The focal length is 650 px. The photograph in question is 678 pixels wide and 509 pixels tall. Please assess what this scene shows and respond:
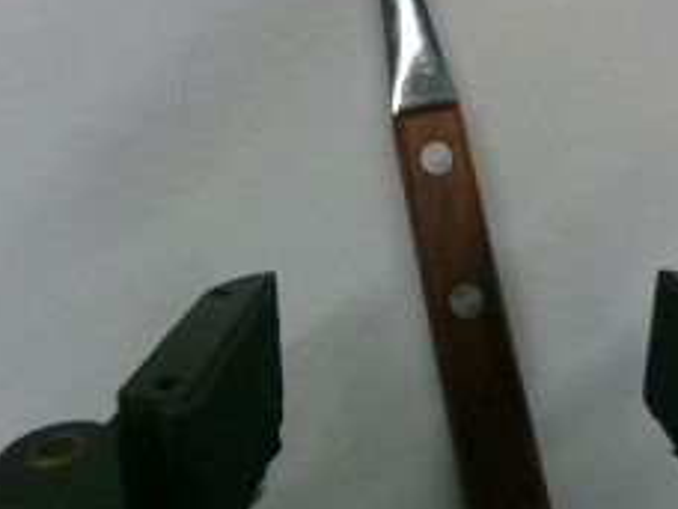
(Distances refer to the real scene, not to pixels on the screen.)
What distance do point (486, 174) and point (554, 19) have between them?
34mm

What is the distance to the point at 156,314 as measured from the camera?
0.132 m

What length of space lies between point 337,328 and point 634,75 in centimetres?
7.7

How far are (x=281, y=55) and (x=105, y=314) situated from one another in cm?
6.2

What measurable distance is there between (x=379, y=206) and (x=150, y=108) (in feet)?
0.164

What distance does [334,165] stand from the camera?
0.129m

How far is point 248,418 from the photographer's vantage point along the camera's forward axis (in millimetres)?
81

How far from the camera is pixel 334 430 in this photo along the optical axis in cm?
12.6

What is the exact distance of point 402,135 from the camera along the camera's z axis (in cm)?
12.0

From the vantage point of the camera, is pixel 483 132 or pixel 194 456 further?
pixel 483 132

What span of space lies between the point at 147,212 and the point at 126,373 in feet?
0.105

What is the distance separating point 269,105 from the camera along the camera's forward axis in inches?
5.18

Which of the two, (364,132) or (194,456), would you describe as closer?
(194,456)

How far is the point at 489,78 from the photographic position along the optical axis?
126 millimetres

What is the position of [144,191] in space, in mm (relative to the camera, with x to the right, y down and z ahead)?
(-38, -12, 134)

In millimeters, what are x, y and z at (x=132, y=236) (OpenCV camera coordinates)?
(-40, -3, 134)

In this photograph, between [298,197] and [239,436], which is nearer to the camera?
[239,436]

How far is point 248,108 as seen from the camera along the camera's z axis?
0.433 feet

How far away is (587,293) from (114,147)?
98mm

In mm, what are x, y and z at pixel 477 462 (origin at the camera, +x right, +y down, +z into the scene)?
(25, 38, 114)

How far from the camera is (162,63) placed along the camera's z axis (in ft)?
0.442
